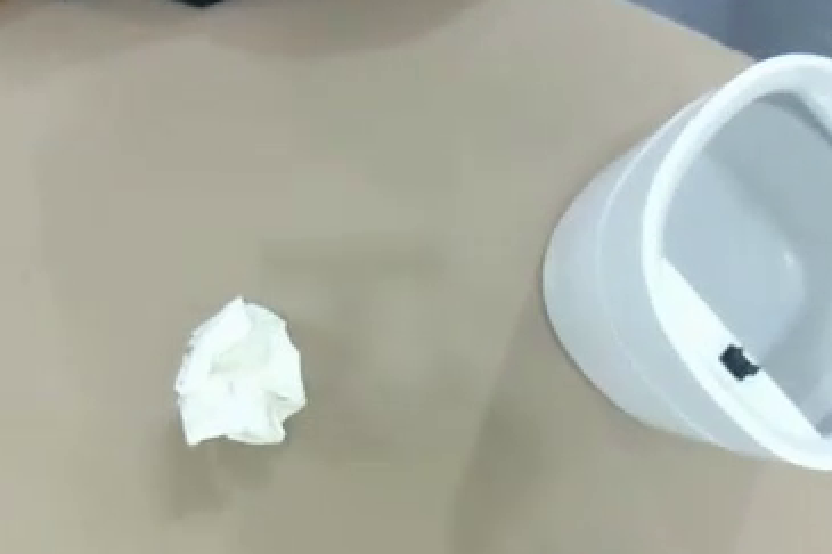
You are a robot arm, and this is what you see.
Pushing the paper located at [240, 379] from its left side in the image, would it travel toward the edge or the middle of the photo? the middle
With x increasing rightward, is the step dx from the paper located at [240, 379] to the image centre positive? yes
